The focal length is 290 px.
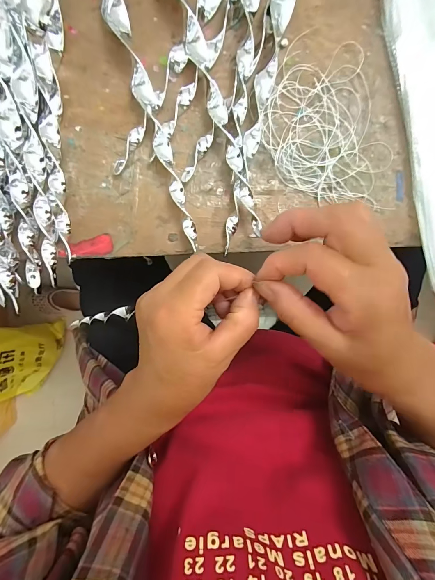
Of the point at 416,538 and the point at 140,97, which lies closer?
the point at 416,538

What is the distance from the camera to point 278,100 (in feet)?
0.91

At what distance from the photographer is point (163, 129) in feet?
0.85

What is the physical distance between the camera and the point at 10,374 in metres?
0.82

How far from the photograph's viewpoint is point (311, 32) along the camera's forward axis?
0.28 metres

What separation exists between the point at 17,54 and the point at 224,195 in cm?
19.0

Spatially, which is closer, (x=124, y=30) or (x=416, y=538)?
(x=416, y=538)

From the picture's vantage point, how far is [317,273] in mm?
164

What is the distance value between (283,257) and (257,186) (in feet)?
0.44

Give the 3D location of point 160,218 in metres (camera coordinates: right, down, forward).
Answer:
(-0.053, -0.068, 0.277)

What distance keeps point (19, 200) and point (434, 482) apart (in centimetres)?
36.2

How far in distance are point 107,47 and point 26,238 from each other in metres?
0.18

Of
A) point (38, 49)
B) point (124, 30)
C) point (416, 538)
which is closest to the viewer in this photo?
point (416, 538)

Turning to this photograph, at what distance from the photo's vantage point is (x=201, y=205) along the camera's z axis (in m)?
0.28

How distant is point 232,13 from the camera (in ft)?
0.84

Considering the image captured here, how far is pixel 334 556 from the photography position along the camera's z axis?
17.0cm

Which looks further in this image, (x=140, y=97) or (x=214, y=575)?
(x=140, y=97)

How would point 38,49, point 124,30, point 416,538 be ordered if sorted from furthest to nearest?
1. point 124,30
2. point 38,49
3. point 416,538

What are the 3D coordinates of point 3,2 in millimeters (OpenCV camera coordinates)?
(-154, -207, 212)

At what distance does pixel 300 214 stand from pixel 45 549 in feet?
0.85

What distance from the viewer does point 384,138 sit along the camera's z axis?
288mm

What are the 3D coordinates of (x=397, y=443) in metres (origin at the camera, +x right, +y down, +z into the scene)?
(0.132, 0.113, 0.216)

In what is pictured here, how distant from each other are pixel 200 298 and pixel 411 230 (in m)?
0.25
